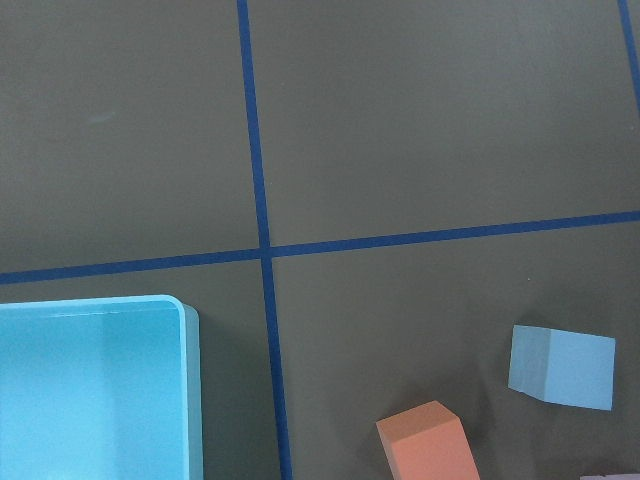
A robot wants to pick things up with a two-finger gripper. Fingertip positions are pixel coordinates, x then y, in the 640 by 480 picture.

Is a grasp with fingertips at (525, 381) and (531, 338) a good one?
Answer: No

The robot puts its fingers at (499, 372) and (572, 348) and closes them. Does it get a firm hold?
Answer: No

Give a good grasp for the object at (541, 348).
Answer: [[544, 409], [559, 317]]

